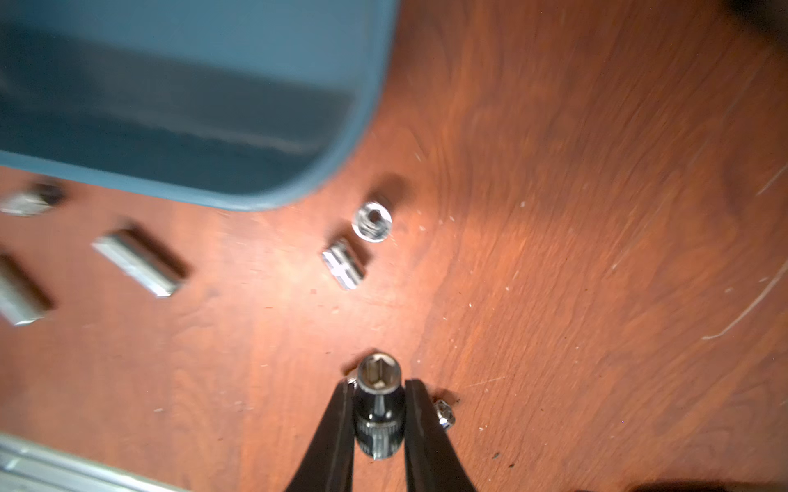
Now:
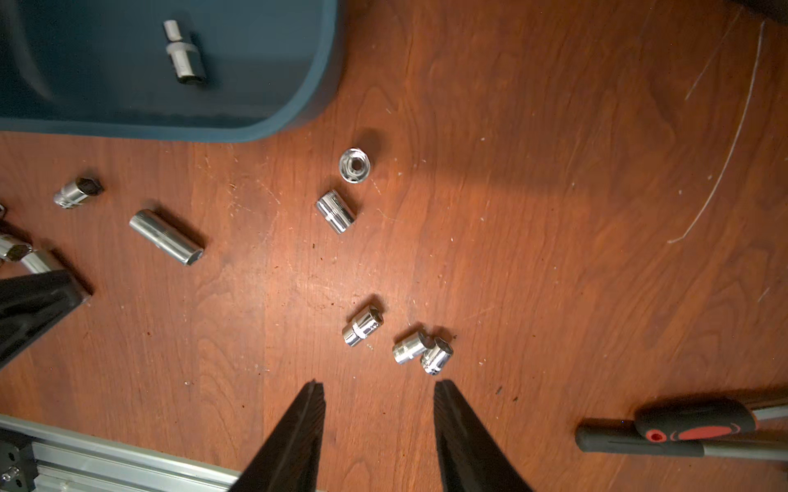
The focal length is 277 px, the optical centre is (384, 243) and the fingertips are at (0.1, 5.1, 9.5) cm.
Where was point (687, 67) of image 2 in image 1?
[768, 160]
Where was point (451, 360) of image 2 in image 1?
[450, 422]
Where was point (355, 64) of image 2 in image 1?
[386, 99]
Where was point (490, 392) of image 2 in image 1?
[486, 456]
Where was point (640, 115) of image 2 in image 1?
[704, 203]
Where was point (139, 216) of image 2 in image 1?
[111, 238]
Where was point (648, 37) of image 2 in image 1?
[733, 119]
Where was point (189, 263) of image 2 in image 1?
[167, 295]
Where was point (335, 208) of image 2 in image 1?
[345, 262]
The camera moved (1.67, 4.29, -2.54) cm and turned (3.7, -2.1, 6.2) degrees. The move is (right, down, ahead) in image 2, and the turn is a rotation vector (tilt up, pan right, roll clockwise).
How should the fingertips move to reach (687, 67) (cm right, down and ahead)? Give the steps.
Match in image 1: (768, 160)
Lens distortion: small
Without the rotation = (768, 160) rotated by (-3.7, 2.1, -6.2) degrees = (779, 133)
Parallax in x = 779 - 687 = 92 px
Pixels from centre = 779 - 384 = 395 px
Depth = (focal length · move right - pixels from centre · move ahead) / parallax = (277 · 1.67 - 395 · (-2.54)) / 92 = (462.59 - (-1003.3)) / 92 = 1465.89 / 92 = 15.9 cm
Right of the camera ≈ 17.5 cm
Down from the camera ≈ -9.4 cm
Offset = (right, down, depth) - fingertips = (17.5, -9.4, 15.9) - (0.1, 5.1, 9.5) = (17.4, -14.5, 6.4) cm
Is that point where the fingertips would close? no
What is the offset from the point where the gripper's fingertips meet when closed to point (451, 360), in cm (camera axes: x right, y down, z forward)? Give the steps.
Match in image 1: (450, 422)
Lens distortion: small
Without the rotation = (450, 422) rotated by (-3.7, 2.1, -6.2) degrees = (485, 441)
Parallax in y = 441 - 360 = 81 px
Pixels from centre = 441 - 243 = 198 px
Depth = (focal length · move down - pixels from centre · move ahead) / parallax = (277 · 4.29 - 198 · (-2.54)) / 81 = (1188.33 - (-502.92)) / 81 = 1691.25 / 81 = 20.9 cm
Right of the camera ≈ 5.1 cm
Down from the camera ≈ 8.3 cm
Offset = (right, down, depth) - fingertips = (5.1, 8.3, 20.9) - (0.1, 5.1, 9.5) = (5.0, 3.2, 11.4) cm
Is that point where the fingertips would close? no
